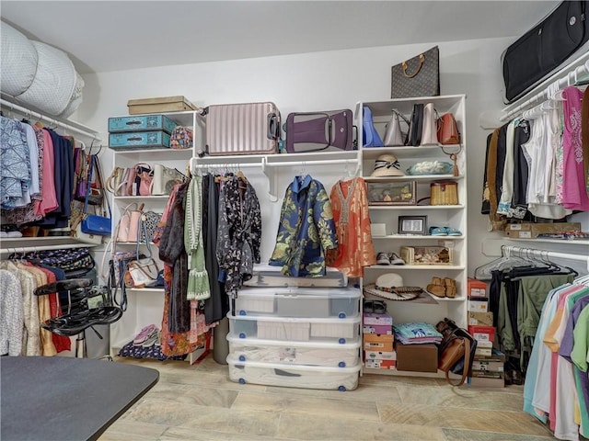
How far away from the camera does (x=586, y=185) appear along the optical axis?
1.34 metres

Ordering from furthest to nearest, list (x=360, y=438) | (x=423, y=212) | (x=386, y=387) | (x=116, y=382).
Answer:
1. (x=423, y=212)
2. (x=386, y=387)
3. (x=360, y=438)
4. (x=116, y=382)

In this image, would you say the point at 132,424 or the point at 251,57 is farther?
the point at 251,57

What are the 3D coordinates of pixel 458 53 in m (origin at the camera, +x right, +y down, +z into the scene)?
(1.43, -1.45, 2.27)

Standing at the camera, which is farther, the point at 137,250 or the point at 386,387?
the point at 137,250

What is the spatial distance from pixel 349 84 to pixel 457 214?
1.46m

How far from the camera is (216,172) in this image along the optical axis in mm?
2270

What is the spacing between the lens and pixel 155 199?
2.49 metres

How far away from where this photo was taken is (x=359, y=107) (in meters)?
2.11

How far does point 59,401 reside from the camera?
59 cm

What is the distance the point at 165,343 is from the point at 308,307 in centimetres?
112

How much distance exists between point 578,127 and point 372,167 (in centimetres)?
124

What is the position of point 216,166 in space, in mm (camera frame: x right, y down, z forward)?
(-645, -446, 2164)

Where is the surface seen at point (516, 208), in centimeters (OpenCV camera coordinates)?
(150, -8, 176)

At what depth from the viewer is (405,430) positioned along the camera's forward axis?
1455 mm

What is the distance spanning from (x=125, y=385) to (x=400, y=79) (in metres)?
2.48

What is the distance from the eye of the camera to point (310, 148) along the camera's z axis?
6.97 feet

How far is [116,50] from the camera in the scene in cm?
236

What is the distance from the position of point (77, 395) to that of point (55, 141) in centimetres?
225

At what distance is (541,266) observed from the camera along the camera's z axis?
72.0 inches

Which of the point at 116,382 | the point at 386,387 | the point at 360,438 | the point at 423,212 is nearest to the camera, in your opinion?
the point at 116,382

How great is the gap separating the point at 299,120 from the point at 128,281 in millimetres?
2008

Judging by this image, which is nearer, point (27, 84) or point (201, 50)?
point (27, 84)
